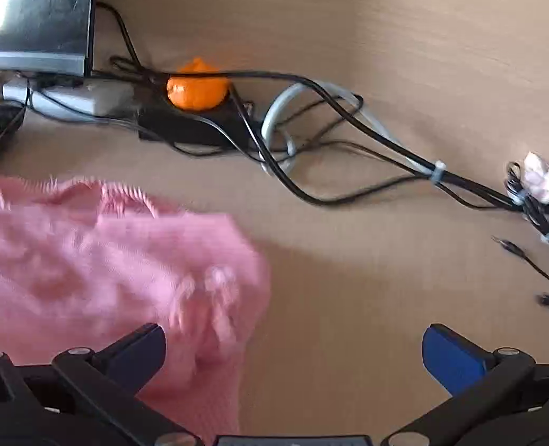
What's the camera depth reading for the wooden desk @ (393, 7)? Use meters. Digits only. 0.305
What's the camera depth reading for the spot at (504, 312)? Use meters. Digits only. 0.258
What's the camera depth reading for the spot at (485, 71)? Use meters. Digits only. 0.308
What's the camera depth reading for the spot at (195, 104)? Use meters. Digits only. 0.359
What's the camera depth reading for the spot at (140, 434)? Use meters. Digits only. 0.057
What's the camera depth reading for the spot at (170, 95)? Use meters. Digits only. 0.360
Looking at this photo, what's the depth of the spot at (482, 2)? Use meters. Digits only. 0.272
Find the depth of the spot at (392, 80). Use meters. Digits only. 0.347
